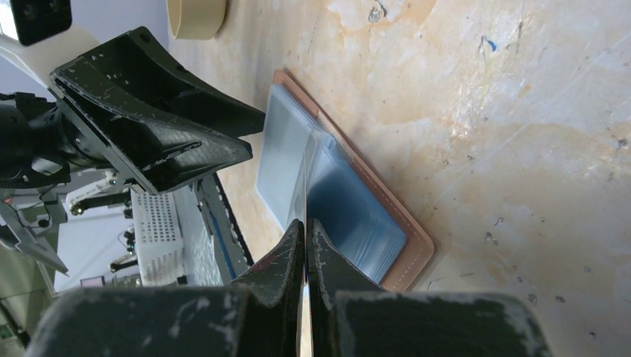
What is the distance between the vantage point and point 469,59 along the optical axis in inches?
4.08

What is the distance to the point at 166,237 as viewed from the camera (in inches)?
32.54

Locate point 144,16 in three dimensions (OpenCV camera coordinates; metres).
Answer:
(-0.375, -0.360, 0.697)

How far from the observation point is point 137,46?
0.233m

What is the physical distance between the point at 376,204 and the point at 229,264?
0.328 m

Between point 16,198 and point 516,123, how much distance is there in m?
1.095

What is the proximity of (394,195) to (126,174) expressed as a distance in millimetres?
199

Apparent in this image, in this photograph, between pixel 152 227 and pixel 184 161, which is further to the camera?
pixel 152 227

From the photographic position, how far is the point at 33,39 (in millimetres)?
201

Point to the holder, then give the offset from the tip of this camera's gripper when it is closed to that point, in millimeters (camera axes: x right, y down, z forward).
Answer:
(358, 216), offset (24, -4, 6)

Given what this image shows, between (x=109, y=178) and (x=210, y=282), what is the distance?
1.125 m

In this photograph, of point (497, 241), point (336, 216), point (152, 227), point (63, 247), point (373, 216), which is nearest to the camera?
point (497, 241)

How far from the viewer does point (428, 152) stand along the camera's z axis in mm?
123

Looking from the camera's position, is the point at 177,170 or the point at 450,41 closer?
the point at 450,41

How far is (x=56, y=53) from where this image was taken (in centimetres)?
20.9

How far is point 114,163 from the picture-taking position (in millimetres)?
234

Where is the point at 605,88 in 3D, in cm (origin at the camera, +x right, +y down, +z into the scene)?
(6.9, -2.2, 7.5)

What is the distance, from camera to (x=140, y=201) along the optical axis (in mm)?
856
